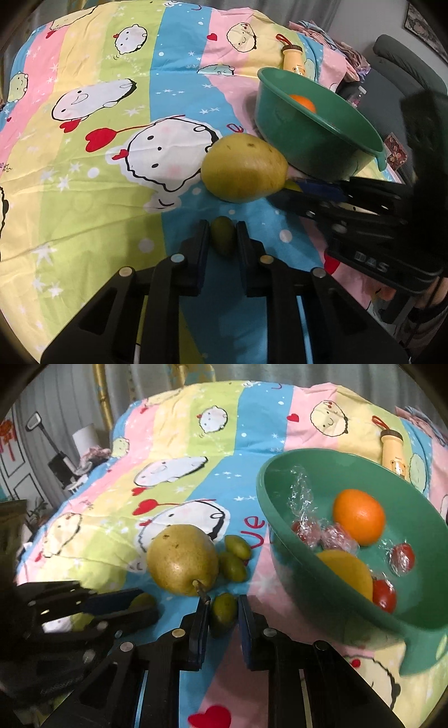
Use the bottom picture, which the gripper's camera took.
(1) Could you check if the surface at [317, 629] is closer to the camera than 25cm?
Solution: Yes.
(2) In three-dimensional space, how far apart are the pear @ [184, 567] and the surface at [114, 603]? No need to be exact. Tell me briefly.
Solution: approx 8cm
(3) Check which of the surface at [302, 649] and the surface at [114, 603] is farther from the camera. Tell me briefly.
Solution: The surface at [114, 603], it's more distant.
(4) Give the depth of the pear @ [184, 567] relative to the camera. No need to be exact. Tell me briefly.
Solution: That's 10cm.
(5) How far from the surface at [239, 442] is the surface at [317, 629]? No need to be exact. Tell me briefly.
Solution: ~41cm
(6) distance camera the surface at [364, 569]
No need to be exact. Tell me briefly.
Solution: Maybe 8cm.
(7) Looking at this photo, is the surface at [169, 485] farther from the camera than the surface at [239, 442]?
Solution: No.
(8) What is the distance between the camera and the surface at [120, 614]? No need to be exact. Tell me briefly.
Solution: The depth is 10cm.
